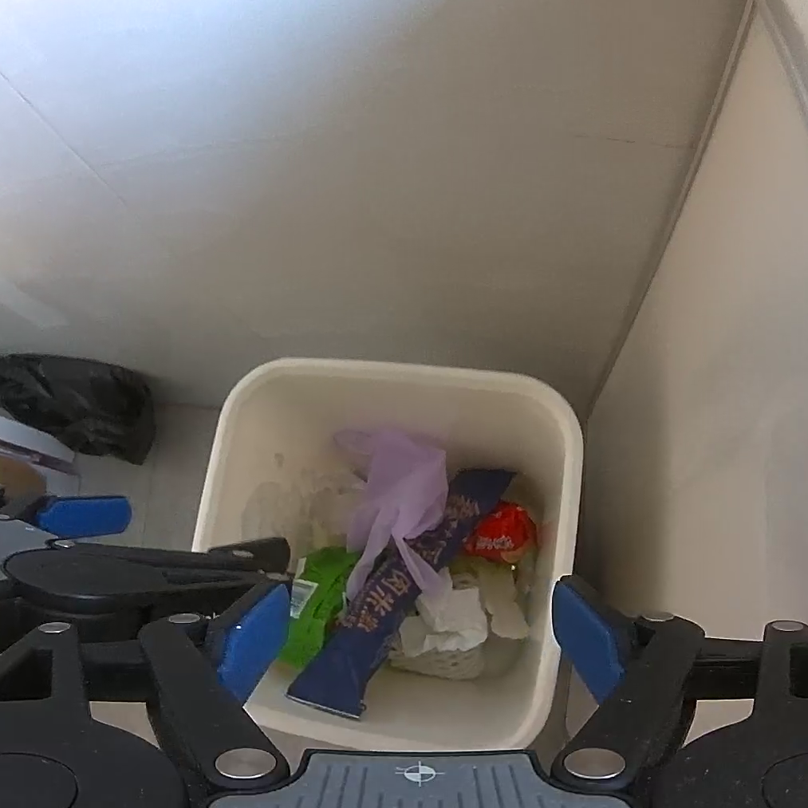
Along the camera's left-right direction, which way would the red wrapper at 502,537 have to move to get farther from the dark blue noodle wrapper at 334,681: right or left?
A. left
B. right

B

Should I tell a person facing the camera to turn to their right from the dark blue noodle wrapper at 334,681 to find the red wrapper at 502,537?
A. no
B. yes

A

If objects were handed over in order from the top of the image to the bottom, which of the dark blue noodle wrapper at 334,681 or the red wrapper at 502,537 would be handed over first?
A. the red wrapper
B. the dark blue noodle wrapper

A

